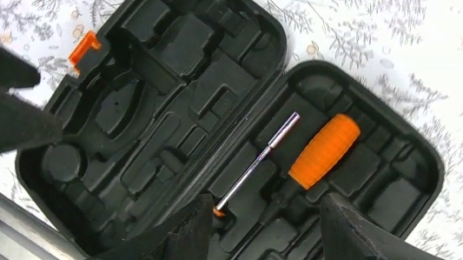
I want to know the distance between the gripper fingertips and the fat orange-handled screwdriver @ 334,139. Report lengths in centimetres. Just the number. 12.3
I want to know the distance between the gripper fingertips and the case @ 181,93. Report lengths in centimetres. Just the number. 18.8
